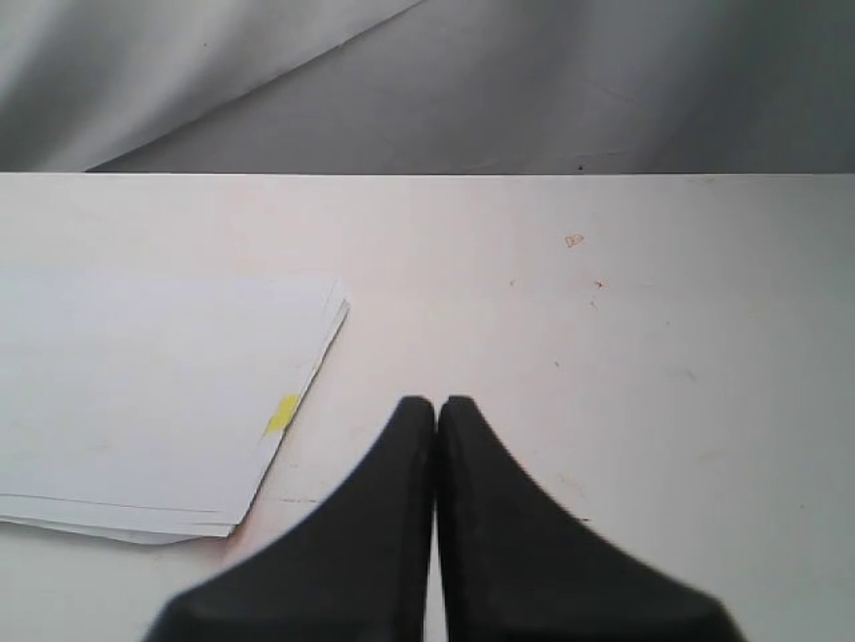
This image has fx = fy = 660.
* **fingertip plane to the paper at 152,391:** 0.256 m.
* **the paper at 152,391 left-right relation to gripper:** Left.
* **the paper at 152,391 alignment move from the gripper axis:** 0.164 m to the left, then 0.120 m down.
